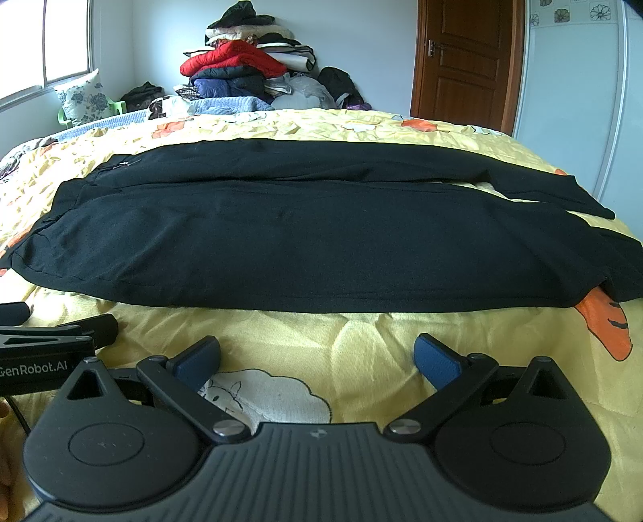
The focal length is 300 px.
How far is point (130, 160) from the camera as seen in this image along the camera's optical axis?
372mm

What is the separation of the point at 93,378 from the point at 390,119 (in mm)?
659

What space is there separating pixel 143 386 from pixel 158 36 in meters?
3.083

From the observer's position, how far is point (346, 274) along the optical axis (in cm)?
18.4

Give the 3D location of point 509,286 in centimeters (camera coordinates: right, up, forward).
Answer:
(12.5, -0.9, 17.0)

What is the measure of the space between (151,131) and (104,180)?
366mm

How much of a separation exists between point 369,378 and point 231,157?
27.6cm

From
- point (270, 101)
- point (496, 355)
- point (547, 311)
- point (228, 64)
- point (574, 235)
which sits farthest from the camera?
point (270, 101)

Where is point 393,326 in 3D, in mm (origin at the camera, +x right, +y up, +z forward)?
(39, -28, 153)

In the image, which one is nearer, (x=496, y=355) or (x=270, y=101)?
(x=496, y=355)

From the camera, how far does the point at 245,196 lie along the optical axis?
0.261m

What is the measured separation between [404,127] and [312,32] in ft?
6.568

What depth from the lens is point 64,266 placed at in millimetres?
184

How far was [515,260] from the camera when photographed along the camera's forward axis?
0.189 meters

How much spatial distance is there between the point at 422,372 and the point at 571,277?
0.159m

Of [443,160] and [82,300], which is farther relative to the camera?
[443,160]

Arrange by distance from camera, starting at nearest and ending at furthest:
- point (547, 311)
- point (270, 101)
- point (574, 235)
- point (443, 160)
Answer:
1. point (547, 311)
2. point (574, 235)
3. point (443, 160)
4. point (270, 101)

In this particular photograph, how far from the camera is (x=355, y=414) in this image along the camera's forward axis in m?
0.115

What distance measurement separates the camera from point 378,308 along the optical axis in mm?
162

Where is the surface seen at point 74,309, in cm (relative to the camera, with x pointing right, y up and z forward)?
(-16.5, -2.5, 15.2)

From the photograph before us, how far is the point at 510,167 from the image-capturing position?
0.303 meters

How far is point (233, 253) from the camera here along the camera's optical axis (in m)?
0.200

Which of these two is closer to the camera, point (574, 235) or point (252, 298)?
point (252, 298)
